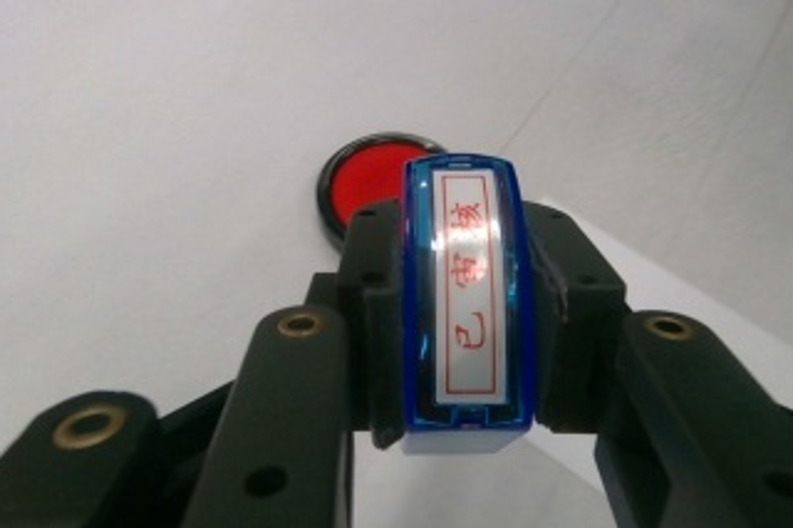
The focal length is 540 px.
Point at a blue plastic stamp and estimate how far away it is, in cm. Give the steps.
Position in the image: (467, 268)
Edge pixels: (465, 154), (470, 449)
Size in the image = sqrt((470 - 465)^2 + (449 - 154)^2) = 295 px
Physical size ≈ 5.9 cm
Depth = focal length * physical size / size in the image = 540 * 5.9 / 295 = 10.8 cm
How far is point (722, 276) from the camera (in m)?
0.246
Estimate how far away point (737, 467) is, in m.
0.055
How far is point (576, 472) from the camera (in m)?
0.198
